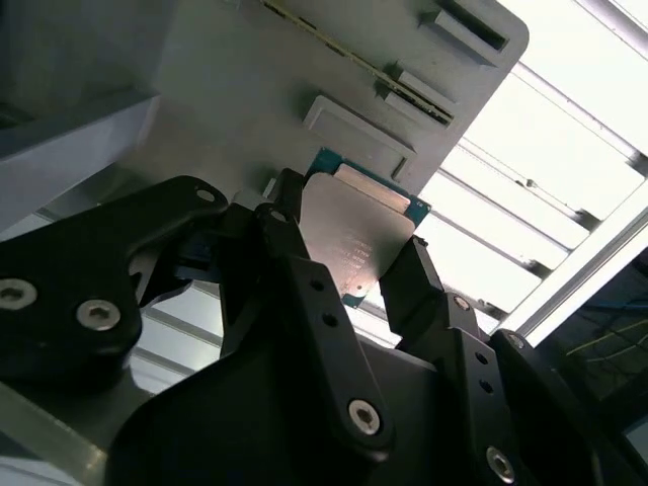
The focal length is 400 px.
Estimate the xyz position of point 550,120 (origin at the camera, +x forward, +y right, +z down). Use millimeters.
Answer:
(208, 120, -63)

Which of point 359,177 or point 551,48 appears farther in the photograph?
point 551,48

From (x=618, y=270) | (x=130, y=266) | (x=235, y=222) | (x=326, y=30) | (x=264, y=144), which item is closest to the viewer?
(x=130, y=266)

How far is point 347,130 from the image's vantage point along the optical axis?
19.4 centimetres

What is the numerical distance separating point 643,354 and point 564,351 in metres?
0.278

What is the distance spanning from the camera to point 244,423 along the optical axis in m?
0.062

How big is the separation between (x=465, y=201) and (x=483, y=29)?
0.308ft

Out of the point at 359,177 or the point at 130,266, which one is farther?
the point at 359,177

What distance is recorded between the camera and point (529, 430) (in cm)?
9.2

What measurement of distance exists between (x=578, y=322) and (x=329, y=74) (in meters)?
1.391

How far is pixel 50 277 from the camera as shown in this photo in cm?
6.4

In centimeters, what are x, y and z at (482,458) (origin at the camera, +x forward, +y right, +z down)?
(6.4, 2.6, 3.5)

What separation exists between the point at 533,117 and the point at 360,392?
19.8 cm

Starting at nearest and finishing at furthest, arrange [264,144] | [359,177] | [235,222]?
1. [235,222]
2. [359,177]
3. [264,144]

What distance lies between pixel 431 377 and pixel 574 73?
7.38 inches

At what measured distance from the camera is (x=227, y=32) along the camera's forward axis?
0.184 m

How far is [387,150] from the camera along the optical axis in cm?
19.8

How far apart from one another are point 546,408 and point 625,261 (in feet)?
0.676

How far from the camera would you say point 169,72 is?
0.632 feet

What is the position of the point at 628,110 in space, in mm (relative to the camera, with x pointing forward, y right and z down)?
(206, 159, -68)

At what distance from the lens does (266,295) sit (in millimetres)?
88

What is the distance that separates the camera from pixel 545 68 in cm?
19.6
